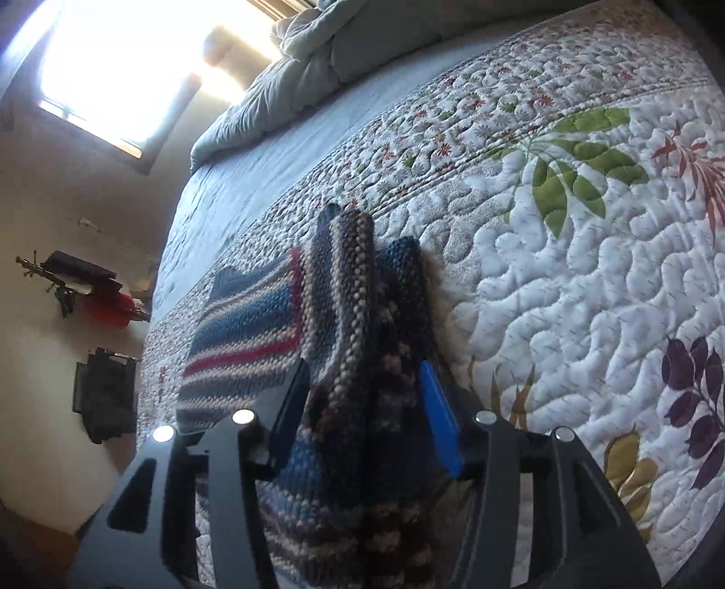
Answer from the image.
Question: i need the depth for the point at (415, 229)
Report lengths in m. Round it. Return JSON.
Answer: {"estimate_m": 0.19}

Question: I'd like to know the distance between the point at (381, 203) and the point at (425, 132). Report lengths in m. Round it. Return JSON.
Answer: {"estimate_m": 0.08}

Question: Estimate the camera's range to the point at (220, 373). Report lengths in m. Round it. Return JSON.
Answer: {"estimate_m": 0.18}

